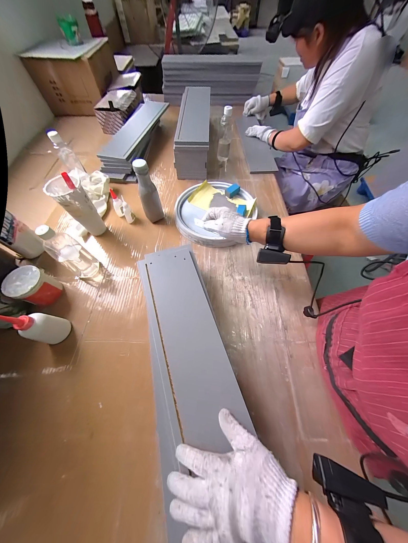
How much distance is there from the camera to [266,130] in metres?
0.93

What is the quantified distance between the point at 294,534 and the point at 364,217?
40.6cm

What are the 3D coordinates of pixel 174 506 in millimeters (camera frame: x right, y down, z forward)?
(-41, 327, 242)

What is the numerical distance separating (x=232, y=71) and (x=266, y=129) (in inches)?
21.95

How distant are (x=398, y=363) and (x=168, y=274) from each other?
399 mm

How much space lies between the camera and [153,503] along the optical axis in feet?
1.01

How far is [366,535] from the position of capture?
181mm

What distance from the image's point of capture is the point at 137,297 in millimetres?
507

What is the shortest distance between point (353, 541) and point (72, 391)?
0.50 m

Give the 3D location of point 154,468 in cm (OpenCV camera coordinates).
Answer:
(-9.3, 37.4, 33.0)

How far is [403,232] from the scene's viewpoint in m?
0.22

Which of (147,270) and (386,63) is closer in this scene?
(147,270)

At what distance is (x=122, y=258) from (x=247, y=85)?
143.3 centimetres

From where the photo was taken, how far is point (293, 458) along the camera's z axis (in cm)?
33.9

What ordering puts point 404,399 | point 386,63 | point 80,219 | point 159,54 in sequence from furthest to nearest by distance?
point 159,54
point 386,63
point 80,219
point 404,399

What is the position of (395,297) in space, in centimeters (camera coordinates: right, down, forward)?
(20.2, 2.7, 18.3)

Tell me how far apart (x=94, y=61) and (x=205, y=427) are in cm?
168.9

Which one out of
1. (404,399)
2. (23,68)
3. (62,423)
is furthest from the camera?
(23,68)

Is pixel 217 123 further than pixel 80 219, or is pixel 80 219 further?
pixel 217 123

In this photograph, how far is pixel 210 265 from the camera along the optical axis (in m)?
0.56

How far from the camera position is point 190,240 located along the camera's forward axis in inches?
23.60

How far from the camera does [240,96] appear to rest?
122.8 centimetres

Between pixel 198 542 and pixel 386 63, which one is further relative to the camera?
pixel 386 63
